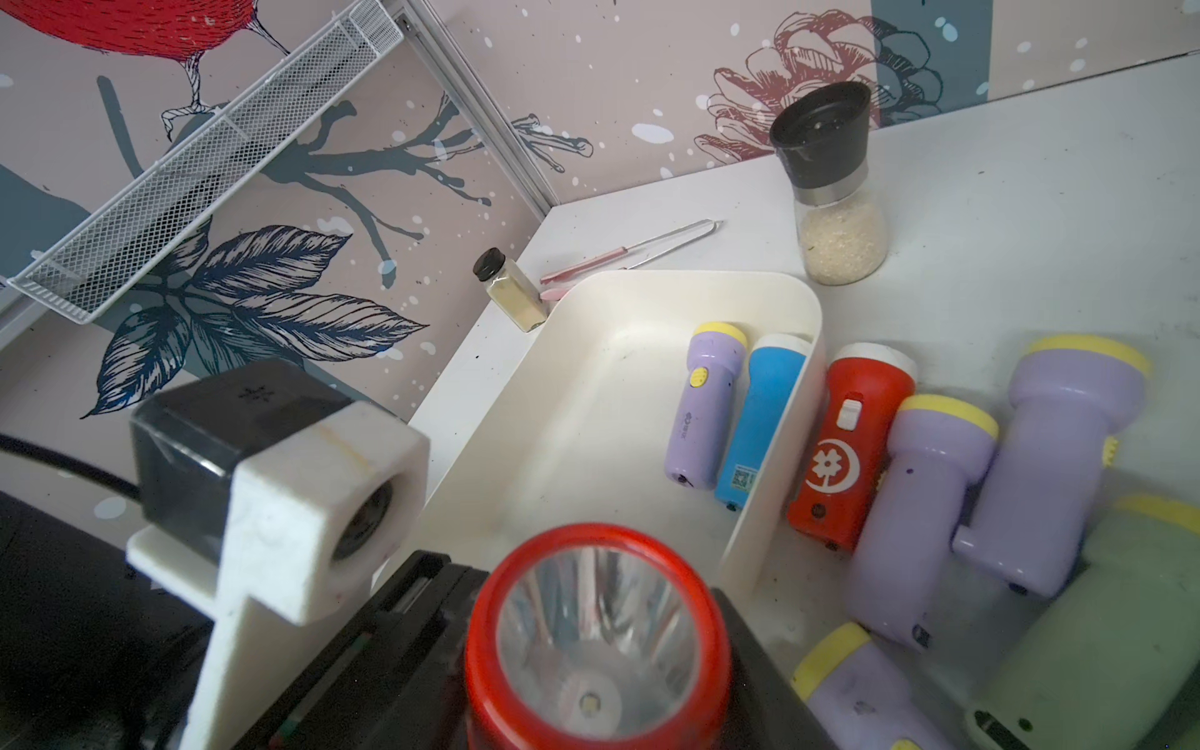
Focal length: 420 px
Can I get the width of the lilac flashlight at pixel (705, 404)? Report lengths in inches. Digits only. 1.5
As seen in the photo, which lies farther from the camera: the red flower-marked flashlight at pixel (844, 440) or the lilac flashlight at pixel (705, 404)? lilac flashlight
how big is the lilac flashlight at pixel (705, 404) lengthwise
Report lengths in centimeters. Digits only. 12.0
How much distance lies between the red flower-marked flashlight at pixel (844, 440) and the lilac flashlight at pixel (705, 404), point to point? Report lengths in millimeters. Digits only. 91
